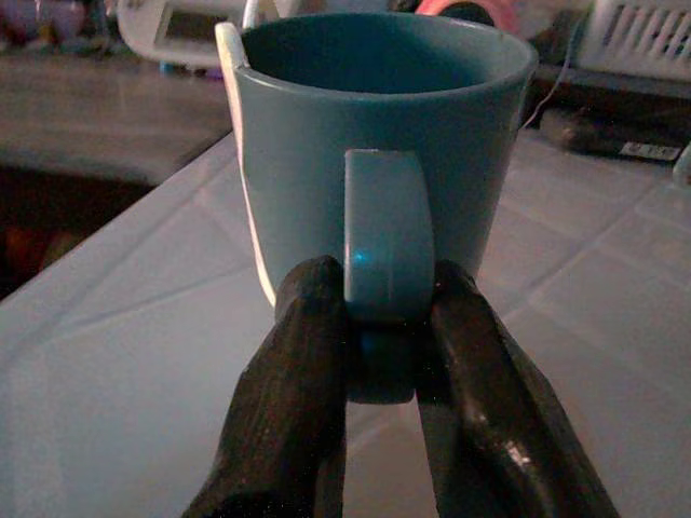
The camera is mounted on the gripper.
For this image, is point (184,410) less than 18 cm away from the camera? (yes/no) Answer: Yes.
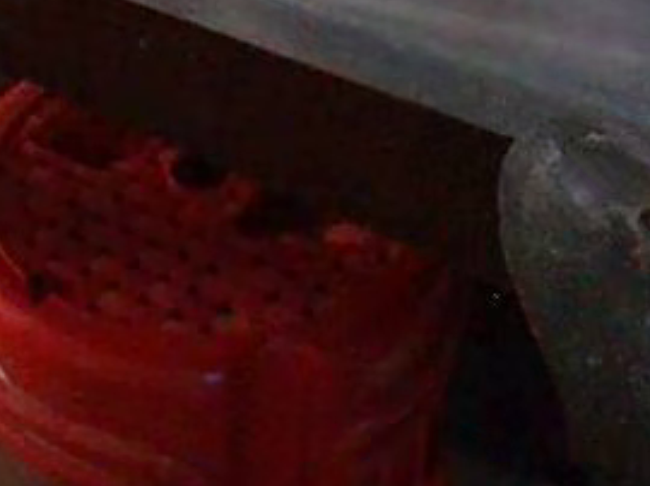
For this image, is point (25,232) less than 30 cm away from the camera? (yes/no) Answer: No.
